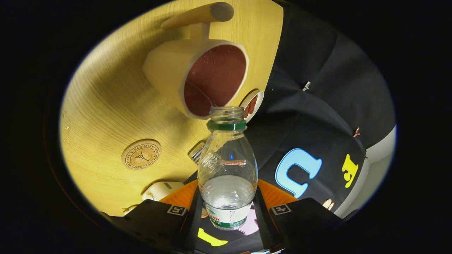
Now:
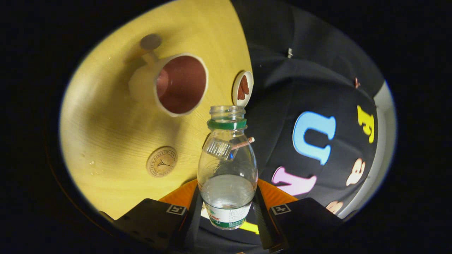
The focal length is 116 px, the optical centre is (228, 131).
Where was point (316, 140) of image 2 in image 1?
[297, 176]
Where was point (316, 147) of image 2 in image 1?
[295, 182]
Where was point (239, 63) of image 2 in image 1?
[258, 79]
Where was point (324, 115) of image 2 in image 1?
[313, 155]
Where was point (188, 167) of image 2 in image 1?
[166, 167]
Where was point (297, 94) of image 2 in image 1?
[296, 128]
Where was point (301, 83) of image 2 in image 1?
[304, 119]
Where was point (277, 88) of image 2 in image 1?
[280, 116]
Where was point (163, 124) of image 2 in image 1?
[161, 118]
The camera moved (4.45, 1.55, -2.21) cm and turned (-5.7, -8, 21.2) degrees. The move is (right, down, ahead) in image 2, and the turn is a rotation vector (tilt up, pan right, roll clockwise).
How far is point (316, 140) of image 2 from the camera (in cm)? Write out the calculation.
Match in image 1: (297, 176)
Lens distortion: too large to triangulate
Depth by eye: about 52.8 cm
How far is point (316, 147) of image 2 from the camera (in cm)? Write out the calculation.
Match in image 1: (295, 182)
Lens distortion: too large to triangulate
Depth by eye: about 51.9 cm
